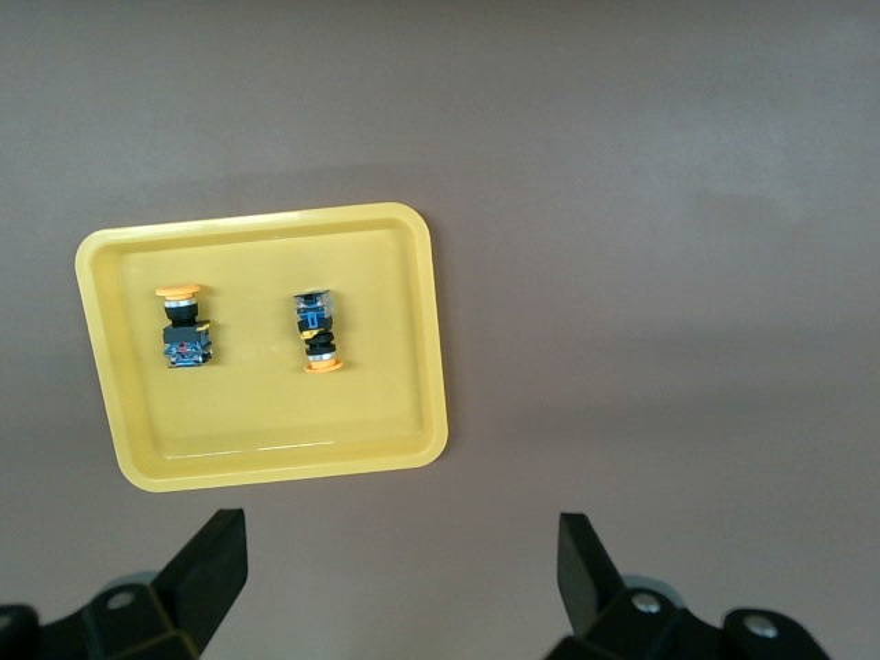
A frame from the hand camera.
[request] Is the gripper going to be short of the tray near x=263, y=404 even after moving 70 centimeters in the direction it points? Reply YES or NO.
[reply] NO
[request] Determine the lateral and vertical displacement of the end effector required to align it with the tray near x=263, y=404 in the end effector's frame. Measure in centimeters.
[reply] 17.4 centimeters left; 6.1 centimeters down
